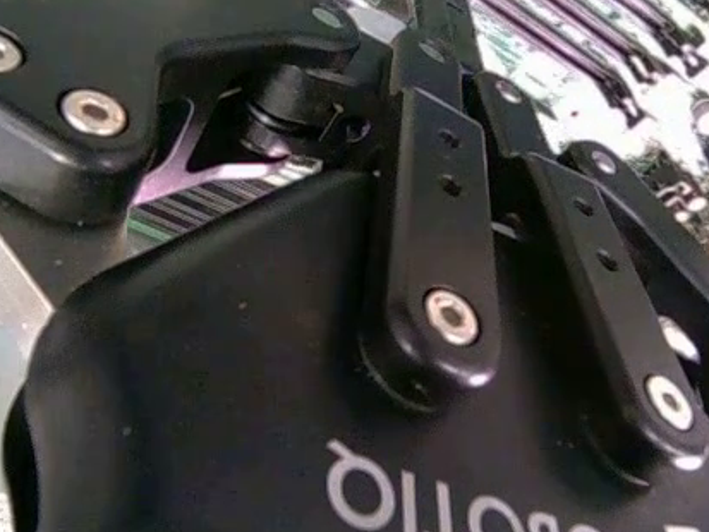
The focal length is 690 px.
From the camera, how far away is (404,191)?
0.075 metres

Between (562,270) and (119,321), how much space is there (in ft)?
0.166

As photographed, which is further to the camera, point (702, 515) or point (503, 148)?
point (503, 148)

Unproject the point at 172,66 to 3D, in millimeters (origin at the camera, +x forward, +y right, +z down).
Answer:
(83, -22, -25)

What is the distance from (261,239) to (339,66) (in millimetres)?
47

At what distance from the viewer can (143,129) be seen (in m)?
0.071

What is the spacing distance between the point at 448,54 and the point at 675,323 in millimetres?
55

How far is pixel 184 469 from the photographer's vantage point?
1.92 inches

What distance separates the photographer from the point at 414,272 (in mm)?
66

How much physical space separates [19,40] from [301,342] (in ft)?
0.148

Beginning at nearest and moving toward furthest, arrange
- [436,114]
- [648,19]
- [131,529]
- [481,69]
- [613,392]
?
[131,529] → [613,392] → [436,114] → [481,69] → [648,19]

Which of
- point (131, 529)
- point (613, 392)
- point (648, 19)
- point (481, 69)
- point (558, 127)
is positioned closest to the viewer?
point (131, 529)

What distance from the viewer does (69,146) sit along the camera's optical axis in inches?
2.56

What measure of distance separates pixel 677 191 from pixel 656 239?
0.135 metres

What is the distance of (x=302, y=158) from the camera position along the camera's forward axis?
108 millimetres

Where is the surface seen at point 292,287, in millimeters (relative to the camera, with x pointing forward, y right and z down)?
(66, -6, 2)

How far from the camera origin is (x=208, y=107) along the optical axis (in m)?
0.097

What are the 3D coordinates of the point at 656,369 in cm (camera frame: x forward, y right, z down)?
(7.2, 3.1, 1.1)

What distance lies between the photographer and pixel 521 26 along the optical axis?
18.5 centimetres

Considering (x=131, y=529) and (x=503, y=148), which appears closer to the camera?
(x=131, y=529)

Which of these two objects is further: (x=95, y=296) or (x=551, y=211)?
(x=551, y=211)

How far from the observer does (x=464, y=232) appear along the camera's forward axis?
0.246 ft

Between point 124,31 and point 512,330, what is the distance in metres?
0.057
